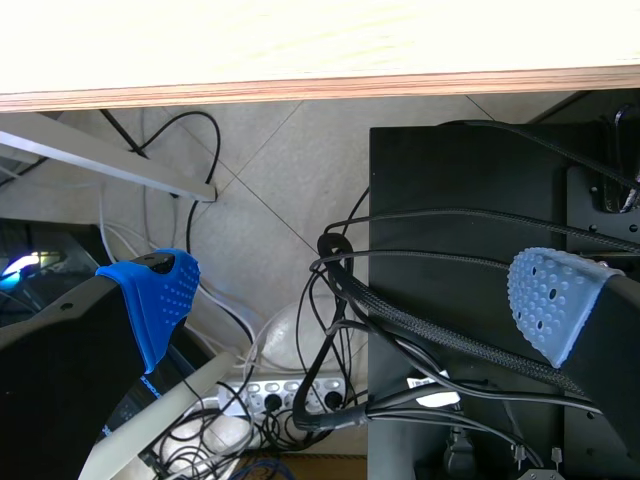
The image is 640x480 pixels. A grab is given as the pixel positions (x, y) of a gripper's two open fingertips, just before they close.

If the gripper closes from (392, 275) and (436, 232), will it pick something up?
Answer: No

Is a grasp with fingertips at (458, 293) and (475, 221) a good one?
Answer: No

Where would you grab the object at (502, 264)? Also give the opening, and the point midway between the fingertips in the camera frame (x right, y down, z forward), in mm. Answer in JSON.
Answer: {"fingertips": [[413, 270], [414, 236]], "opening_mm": 26, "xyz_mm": [69, 4, 297]}

